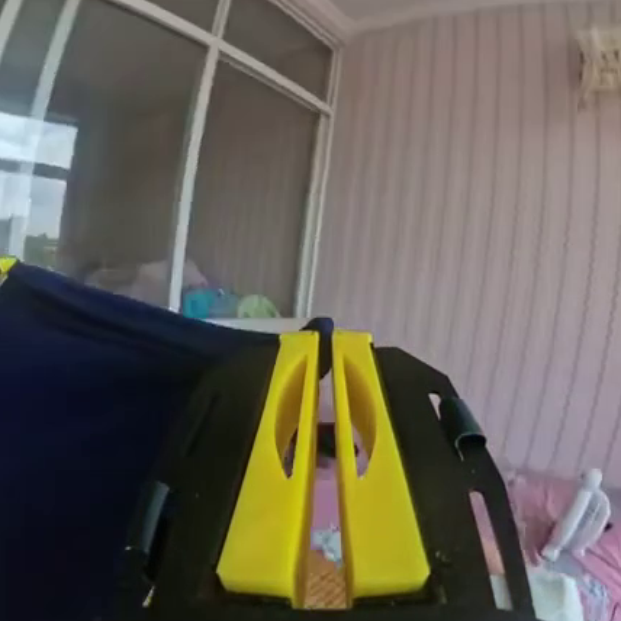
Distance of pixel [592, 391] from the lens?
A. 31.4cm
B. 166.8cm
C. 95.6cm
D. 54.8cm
B
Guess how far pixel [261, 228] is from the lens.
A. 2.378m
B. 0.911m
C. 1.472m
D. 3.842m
A
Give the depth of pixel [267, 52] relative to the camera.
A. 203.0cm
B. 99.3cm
A
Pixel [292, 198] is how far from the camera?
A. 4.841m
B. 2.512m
B
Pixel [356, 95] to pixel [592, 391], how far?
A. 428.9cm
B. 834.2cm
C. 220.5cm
C
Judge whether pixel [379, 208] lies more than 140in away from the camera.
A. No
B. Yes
A
